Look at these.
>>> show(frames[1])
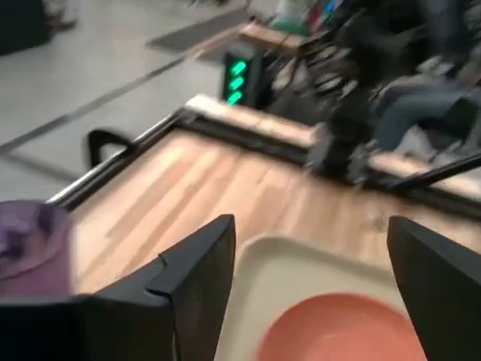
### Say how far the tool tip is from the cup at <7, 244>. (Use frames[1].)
The distance separating the cup at <7, 244> from the fingertips is 0.328m.

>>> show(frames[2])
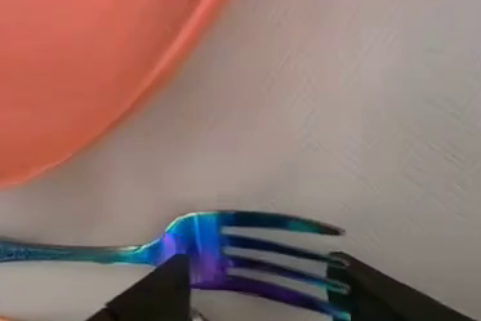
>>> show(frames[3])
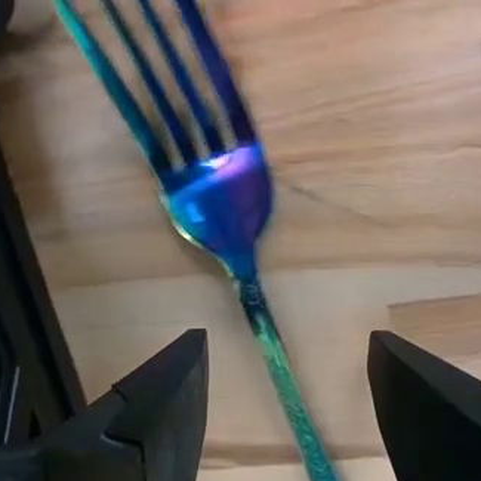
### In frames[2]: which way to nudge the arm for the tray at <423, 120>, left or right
With the gripper as reference, the tray at <423, 120> sits to the right.

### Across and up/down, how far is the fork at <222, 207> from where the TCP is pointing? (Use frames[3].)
Centering the claw on the fork at <222, 207> means moving it 0.017m left and 0.032m up.

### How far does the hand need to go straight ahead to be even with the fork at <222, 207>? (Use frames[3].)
The gripper's remaining advance to be level with the fork at <222, 207> is 0.008m.

